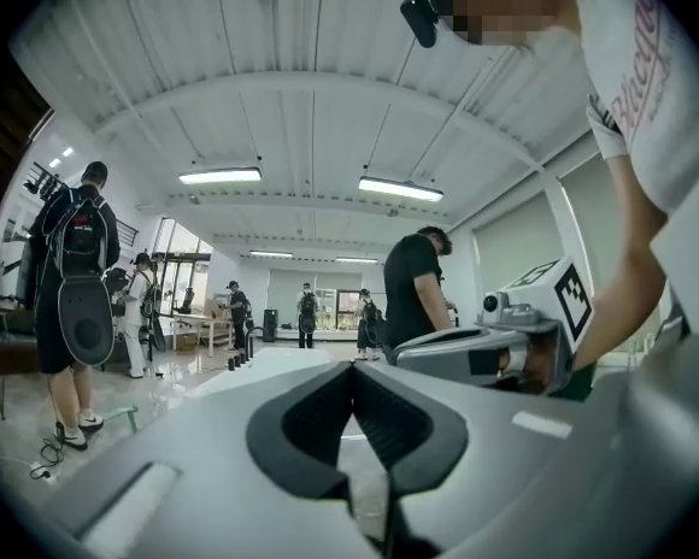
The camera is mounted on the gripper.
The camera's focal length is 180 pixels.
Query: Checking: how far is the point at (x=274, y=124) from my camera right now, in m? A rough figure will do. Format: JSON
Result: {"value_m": 1.44}
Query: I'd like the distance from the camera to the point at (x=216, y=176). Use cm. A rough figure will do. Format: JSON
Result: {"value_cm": 171}
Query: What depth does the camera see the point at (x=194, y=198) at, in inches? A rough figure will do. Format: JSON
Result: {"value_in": 79}
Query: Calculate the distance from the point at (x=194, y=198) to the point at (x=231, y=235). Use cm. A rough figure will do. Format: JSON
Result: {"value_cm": 216}
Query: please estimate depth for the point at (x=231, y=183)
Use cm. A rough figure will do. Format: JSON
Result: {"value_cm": 228}
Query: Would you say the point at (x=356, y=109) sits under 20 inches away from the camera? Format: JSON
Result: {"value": false}
